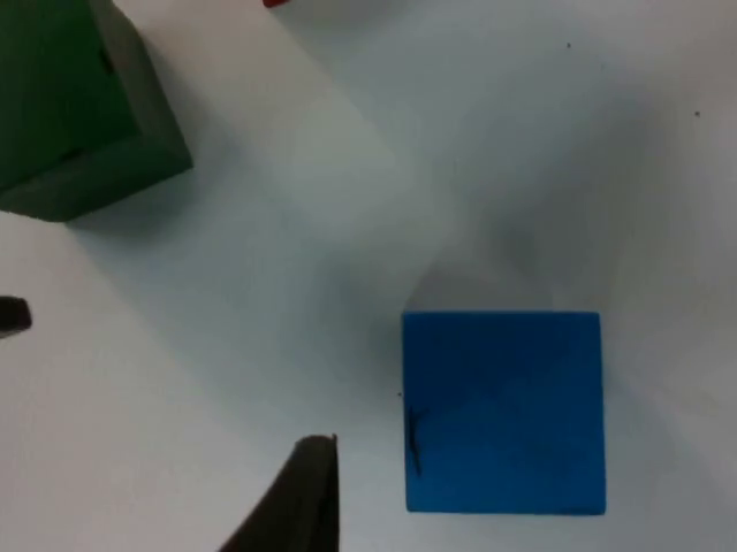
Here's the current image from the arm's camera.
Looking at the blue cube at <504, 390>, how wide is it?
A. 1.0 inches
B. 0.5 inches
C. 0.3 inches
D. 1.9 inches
D. 1.9 inches
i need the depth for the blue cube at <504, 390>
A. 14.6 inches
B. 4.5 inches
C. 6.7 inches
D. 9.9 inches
C. 6.7 inches
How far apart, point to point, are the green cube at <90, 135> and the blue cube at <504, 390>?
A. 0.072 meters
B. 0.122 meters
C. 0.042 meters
B. 0.122 meters
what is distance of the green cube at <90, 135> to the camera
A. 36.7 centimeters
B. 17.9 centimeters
B. 17.9 centimeters
